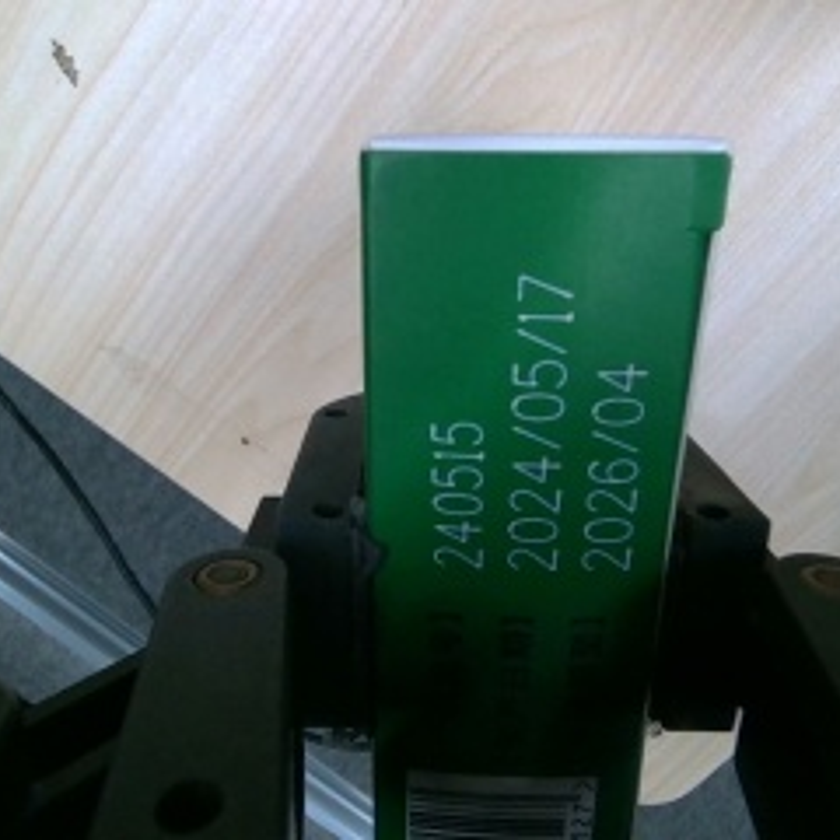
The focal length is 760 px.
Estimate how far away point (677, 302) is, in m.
0.07
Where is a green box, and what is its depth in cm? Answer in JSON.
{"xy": [537, 236], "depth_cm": 6.6}
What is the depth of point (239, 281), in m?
0.29
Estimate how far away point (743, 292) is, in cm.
27.1
